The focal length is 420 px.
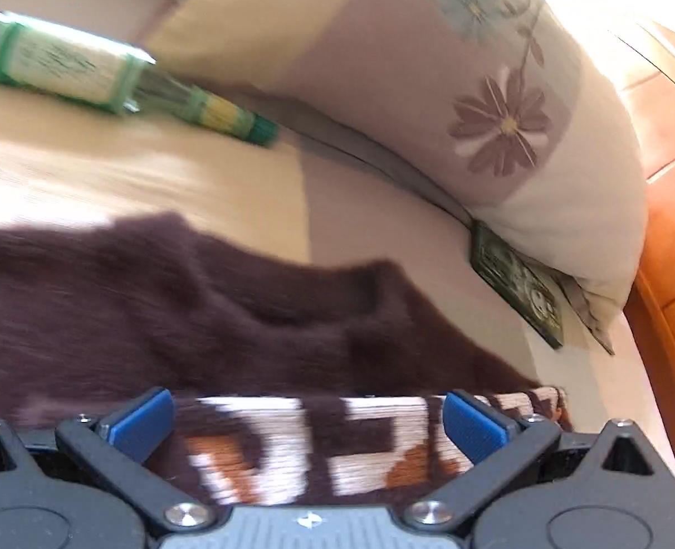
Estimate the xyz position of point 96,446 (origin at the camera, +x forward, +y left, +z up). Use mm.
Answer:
(72, 51, -36)

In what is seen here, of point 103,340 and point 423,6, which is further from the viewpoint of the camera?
point 423,6

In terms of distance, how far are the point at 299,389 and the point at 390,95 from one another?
0.241 metres

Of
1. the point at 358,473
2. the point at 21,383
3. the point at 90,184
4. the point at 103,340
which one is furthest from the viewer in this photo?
the point at 90,184

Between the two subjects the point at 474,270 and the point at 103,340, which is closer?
the point at 103,340

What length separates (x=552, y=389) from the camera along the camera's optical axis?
0.287 meters

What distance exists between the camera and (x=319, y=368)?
19.6cm

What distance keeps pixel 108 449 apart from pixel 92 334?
9.1 cm

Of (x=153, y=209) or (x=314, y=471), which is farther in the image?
(x=153, y=209)

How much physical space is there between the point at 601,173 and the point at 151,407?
477 mm

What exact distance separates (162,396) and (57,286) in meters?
0.077

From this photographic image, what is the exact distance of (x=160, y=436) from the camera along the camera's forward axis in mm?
116

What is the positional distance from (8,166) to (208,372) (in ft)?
0.528

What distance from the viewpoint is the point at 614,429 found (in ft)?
0.258

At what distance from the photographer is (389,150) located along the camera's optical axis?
36.6 cm

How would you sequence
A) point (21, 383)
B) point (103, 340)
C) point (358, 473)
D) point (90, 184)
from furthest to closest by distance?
point (90, 184) > point (358, 473) > point (103, 340) > point (21, 383)

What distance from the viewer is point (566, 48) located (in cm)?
33.9

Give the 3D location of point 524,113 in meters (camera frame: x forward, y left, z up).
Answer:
(0.334, -0.173, 0.148)

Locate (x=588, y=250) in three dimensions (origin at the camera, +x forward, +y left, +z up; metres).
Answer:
(0.433, -0.303, 0.032)

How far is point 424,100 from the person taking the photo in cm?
31.5

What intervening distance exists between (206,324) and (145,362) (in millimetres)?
34

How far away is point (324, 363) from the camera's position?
0.651 feet

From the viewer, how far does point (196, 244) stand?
0.192 metres
